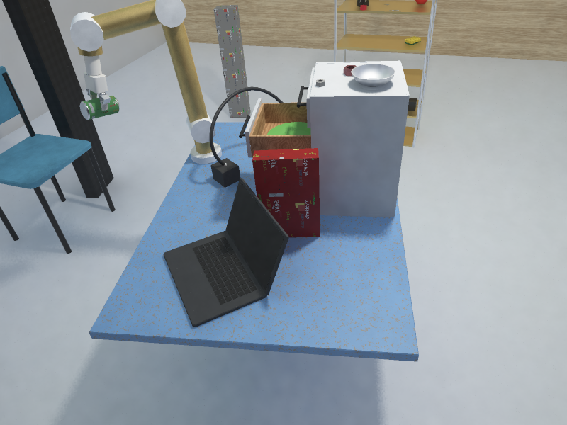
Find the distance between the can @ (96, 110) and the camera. 5.1 feet
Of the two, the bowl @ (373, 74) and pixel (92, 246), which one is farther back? Pixel (92, 246)
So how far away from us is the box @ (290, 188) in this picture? 4.2 feet
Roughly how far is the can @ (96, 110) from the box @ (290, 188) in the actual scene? 2.6 feet
